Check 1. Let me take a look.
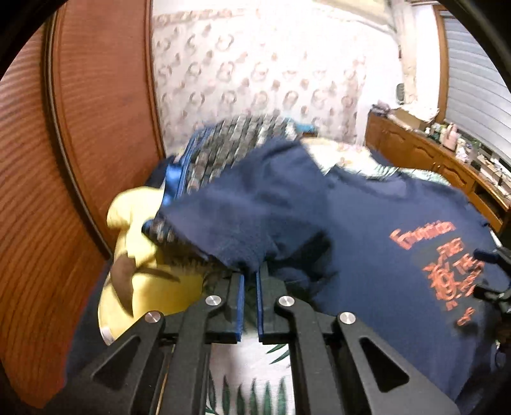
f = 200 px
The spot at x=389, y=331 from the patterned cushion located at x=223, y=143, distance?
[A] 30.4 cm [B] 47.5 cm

[A]

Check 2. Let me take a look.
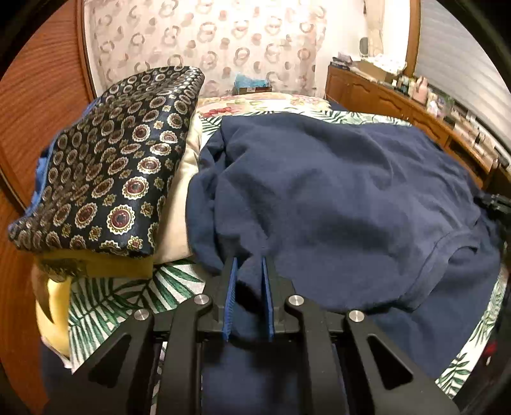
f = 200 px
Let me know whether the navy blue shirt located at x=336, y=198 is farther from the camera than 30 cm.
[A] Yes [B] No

[B]

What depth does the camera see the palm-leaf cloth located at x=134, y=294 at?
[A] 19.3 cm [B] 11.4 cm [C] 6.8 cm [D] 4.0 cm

[B]

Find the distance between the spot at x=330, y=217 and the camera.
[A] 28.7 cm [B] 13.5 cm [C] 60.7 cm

[B]

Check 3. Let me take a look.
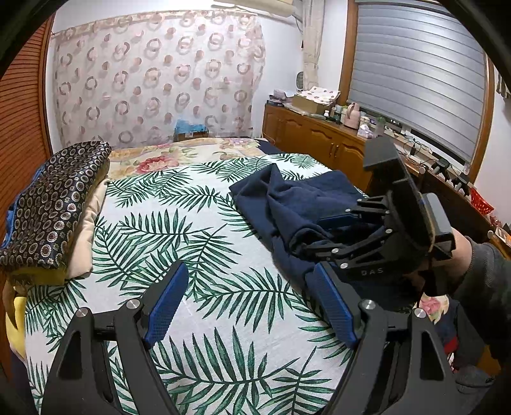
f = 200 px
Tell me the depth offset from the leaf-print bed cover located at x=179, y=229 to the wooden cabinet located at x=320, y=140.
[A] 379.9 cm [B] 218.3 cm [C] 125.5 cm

[C]

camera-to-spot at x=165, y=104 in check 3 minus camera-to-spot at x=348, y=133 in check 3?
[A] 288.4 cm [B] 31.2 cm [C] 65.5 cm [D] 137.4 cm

[B]

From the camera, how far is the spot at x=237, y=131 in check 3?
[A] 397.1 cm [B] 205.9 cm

[B]

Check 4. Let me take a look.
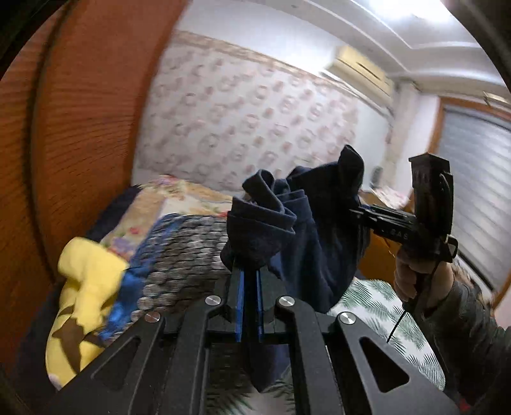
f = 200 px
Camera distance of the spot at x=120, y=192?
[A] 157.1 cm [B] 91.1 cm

[B]

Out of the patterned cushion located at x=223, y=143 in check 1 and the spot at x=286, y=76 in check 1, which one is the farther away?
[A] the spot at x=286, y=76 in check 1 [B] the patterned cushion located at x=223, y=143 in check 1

[A]

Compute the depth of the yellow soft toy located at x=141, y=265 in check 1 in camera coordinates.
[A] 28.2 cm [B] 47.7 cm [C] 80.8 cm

[A]

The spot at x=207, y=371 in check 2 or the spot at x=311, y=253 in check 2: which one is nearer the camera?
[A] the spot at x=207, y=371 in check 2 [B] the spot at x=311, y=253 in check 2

[A]

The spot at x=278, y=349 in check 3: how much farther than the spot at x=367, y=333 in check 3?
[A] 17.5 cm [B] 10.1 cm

[B]

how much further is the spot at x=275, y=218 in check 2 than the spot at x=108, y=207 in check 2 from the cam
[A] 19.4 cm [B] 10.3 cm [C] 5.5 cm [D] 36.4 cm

[C]

